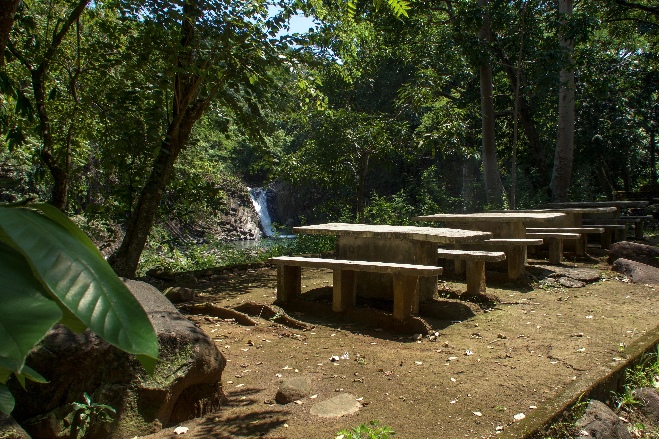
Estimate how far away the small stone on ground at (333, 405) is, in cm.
258.8
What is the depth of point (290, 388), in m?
2.732
